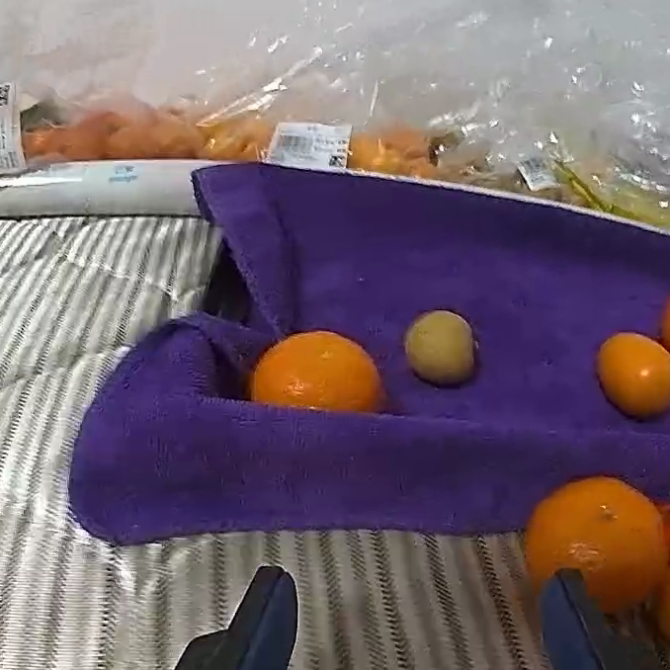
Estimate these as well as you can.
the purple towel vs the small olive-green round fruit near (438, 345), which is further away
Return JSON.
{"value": "purple towel"}
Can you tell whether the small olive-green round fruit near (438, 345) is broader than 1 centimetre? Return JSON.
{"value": true}
